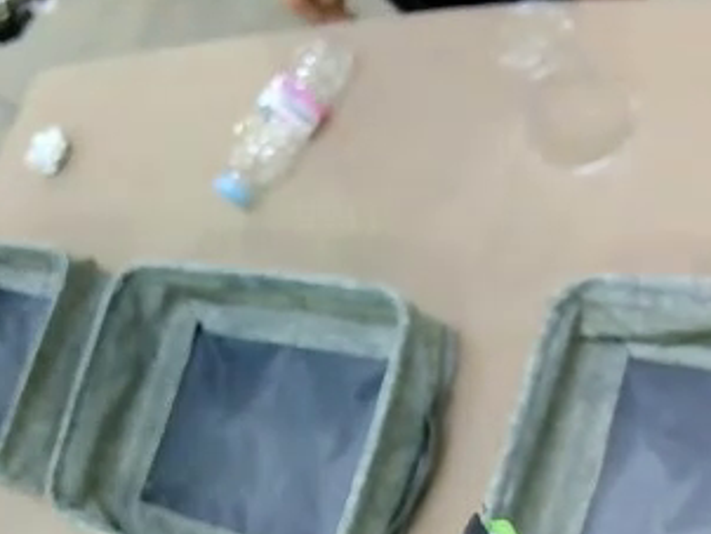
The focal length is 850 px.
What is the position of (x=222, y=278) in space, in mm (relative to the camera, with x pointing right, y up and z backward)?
(-102, -9, -661)

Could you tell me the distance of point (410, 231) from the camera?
673 mm

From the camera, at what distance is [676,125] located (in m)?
0.589

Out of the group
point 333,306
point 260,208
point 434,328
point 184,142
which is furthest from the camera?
point 184,142

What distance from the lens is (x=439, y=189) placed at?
675mm

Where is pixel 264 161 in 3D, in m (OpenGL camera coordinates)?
(-0.079, 0.094, -0.761)

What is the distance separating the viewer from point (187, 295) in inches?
28.63

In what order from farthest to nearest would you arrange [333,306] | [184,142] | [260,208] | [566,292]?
[184,142]
[260,208]
[333,306]
[566,292]

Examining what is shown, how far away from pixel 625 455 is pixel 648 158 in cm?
21.1

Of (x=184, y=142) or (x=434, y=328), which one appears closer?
(x=434, y=328)

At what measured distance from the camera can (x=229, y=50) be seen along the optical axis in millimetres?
886

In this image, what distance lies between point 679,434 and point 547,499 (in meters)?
0.092

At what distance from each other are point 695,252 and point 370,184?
0.276 meters

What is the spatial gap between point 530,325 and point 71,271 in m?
0.407

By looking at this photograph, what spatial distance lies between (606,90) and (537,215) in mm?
112

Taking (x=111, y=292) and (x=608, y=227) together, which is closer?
(x=608, y=227)

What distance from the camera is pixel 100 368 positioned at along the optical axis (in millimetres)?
687

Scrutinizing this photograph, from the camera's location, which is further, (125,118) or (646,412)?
(125,118)

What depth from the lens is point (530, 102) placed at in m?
0.659

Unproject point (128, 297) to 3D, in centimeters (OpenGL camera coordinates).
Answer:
(-18.9, -2.5, -70.3)

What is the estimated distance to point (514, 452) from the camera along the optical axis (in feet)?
1.590

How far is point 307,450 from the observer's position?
63.3 cm

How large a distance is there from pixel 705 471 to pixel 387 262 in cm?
29.6
